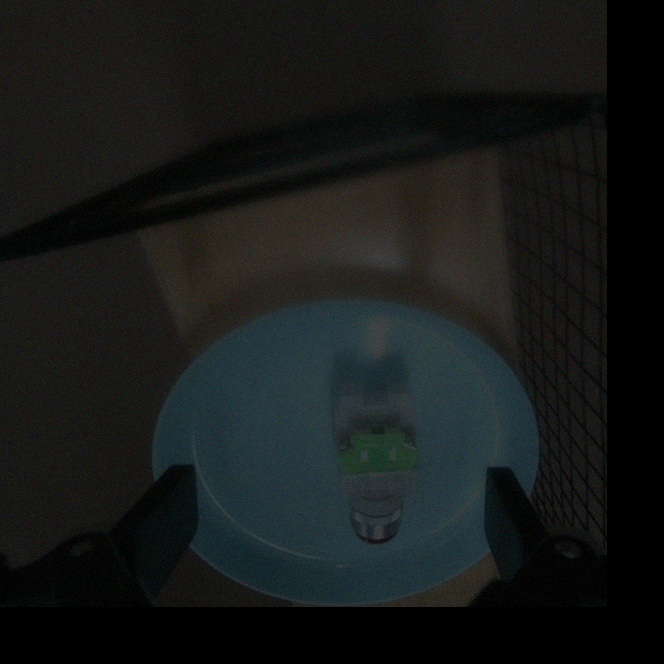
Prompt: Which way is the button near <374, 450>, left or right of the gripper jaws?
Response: right

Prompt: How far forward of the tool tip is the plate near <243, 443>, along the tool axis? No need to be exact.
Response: 8 centimeters

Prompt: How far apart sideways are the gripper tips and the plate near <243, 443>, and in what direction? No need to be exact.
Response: left 5 centimeters

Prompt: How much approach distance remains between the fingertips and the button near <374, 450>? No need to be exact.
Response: 5 centimeters

